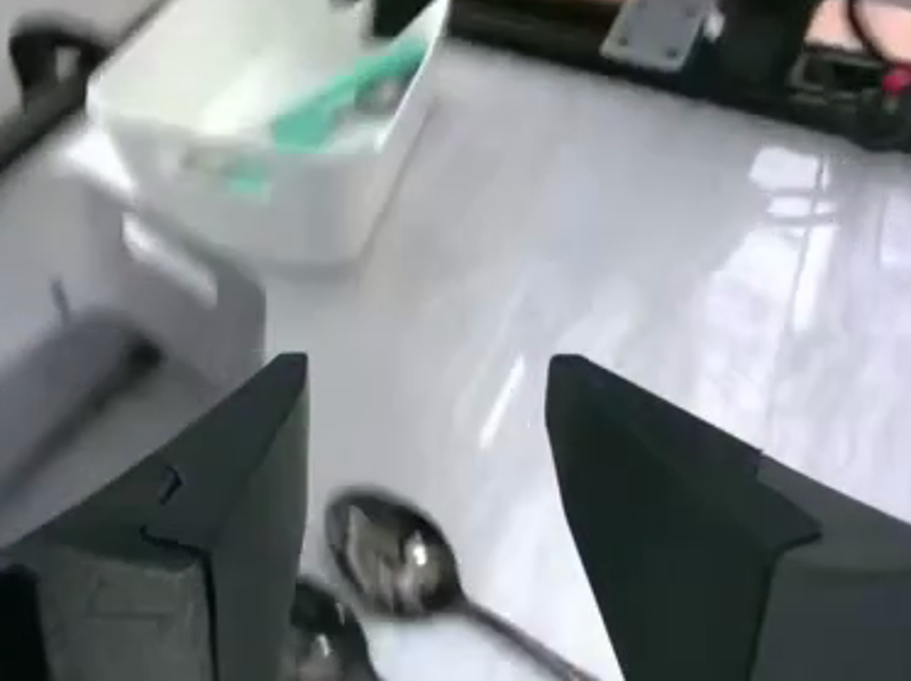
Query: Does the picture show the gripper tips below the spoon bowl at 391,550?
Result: no
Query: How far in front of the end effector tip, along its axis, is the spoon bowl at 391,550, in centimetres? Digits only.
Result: 13.4
